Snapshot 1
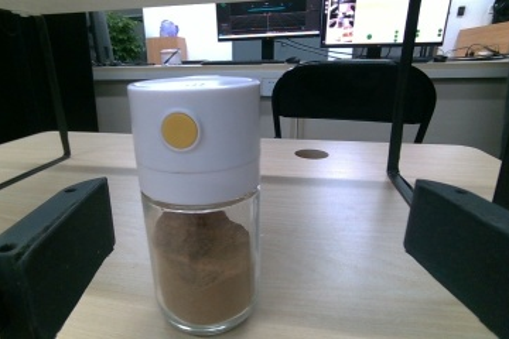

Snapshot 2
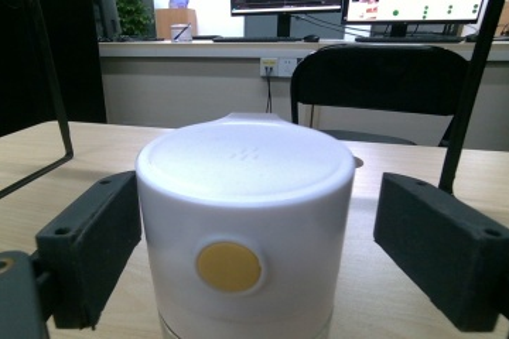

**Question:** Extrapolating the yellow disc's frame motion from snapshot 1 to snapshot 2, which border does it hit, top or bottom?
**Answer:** bottom

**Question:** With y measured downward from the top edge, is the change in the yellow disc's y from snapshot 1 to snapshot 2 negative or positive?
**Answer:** positive

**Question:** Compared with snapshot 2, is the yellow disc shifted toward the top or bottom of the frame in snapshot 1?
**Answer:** top

